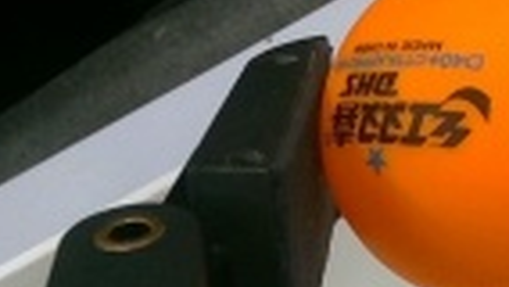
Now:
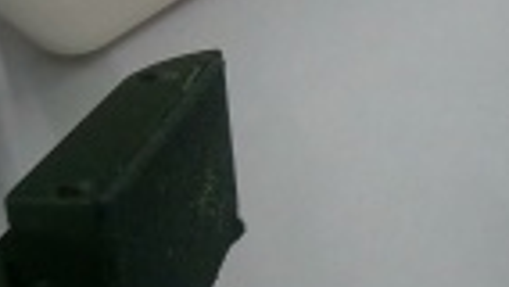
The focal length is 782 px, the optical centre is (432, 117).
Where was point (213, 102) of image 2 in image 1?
on the gripper
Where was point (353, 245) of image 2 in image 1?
out of view
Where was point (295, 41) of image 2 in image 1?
out of view
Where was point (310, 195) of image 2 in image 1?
out of view
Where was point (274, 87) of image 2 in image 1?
out of view
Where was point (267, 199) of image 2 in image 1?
out of view
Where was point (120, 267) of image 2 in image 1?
on the gripper
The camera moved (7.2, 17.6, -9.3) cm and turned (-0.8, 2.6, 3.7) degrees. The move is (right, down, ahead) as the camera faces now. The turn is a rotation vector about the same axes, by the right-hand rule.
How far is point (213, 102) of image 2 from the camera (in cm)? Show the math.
Same point in image 1: it moves with the camera, so can't triangulate
Depth ≈ 9.7 cm
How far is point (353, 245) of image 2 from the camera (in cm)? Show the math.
Same point in image 1: out of view, so can't triangulate
Depth ≈ 20.7 cm
